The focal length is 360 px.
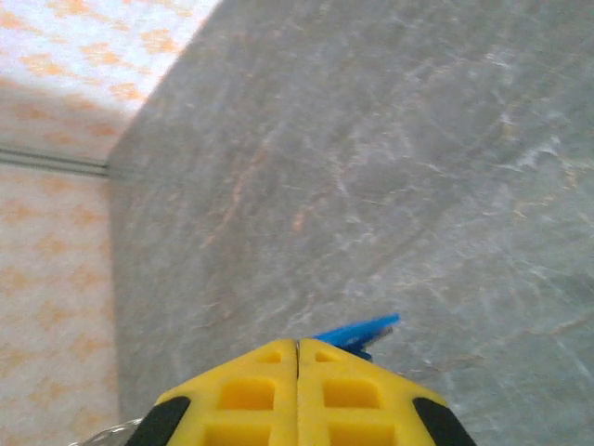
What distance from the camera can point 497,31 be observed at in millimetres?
235

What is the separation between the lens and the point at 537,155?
214 mm

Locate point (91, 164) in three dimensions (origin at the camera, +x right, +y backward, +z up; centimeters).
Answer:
(-48.9, -84.1, 12.8)

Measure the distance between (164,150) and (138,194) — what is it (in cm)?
12.3

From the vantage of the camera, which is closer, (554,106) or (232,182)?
(554,106)

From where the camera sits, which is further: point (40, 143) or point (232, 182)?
point (40, 143)

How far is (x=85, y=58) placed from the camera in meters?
0.560

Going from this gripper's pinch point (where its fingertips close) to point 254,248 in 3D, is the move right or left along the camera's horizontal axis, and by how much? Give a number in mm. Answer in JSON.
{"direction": "left", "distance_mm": 51}

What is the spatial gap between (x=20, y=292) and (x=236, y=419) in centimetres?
84.1

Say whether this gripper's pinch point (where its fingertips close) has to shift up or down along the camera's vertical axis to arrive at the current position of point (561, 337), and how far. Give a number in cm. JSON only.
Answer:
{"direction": "down", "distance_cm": 3.0}

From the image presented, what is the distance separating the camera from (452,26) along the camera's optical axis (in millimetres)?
257

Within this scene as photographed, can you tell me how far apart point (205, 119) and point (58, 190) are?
0.507 m

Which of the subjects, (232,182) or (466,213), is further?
(232,182)

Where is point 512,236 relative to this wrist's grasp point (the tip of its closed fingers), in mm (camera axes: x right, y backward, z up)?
(129, -127, 25)

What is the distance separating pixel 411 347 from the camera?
26.3 centimetres

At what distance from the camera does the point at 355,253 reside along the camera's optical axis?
0.305 metres

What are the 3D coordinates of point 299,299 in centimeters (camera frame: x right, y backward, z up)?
(-0.1, -34.8, -7.6)

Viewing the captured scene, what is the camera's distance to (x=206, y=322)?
1.523ft

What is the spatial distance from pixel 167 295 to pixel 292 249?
0.284 meters

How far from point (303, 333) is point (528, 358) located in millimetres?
186

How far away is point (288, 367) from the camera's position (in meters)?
0.075

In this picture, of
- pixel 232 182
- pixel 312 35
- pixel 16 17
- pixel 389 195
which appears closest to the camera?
pixel 389 195

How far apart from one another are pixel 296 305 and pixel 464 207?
18.0cm

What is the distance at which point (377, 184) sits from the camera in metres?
0.294

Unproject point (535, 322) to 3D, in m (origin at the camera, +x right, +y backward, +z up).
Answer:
(0.136, -0.208, -0.060)

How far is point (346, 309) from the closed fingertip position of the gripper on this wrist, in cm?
22.1

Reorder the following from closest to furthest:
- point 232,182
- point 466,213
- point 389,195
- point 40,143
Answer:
point 466,213, point 389,195, point 232,182, point 40,143
